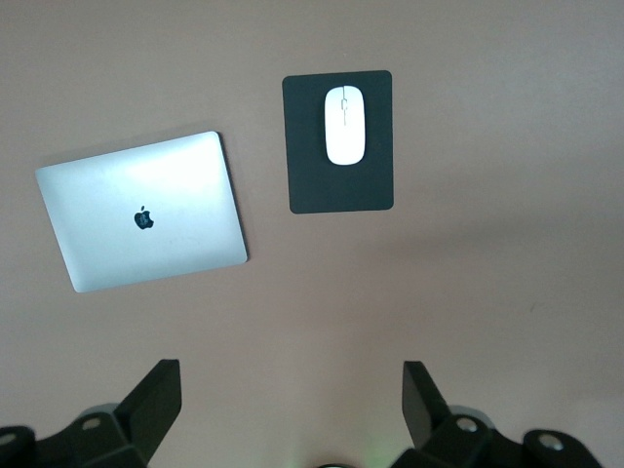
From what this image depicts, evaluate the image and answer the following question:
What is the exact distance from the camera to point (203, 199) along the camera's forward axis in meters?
0.60

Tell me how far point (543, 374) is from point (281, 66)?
675 mm

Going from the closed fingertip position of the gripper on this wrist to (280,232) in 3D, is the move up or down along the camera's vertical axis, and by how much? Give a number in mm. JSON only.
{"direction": "up", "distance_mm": 71}

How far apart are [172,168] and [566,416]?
80.3cm

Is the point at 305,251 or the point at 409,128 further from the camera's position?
the point at 305,251

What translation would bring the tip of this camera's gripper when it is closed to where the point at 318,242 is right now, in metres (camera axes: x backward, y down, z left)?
(-0.452, -0.056, -0.016)

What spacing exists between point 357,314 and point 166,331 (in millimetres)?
333

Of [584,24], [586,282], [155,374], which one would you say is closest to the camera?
[155,374]

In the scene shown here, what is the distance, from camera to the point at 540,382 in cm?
65.7

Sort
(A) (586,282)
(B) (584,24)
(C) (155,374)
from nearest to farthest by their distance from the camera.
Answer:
(C) (155,374)
(B) (584,24)
(A) (586,282)

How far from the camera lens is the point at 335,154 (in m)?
0.57

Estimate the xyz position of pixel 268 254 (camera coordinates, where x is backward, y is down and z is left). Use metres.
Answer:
(-0.623, 0.028, 0.076)

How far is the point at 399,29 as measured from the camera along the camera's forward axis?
0.55m

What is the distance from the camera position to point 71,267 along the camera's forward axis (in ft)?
2.08

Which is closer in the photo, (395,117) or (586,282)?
(395,117)

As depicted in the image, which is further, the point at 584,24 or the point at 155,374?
the point at 584,24

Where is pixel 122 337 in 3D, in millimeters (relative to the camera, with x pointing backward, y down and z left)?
(-661, 176, 339)

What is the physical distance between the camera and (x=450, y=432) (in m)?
0.10

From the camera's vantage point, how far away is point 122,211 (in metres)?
0.61

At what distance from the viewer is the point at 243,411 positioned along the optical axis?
0.69 m

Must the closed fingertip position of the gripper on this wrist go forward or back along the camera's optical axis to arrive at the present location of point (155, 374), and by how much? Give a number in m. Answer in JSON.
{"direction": "back", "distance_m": 0.030}

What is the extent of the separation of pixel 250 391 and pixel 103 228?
37.5cm

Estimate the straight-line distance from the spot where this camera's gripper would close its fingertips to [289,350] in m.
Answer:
0.51

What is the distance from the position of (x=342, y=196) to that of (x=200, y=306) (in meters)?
0.30

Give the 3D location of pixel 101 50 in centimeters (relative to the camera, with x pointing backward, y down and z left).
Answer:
(-56.5, -28.4, 32.2)

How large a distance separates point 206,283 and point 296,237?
173 mm

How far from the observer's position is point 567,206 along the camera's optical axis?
1.947 ft
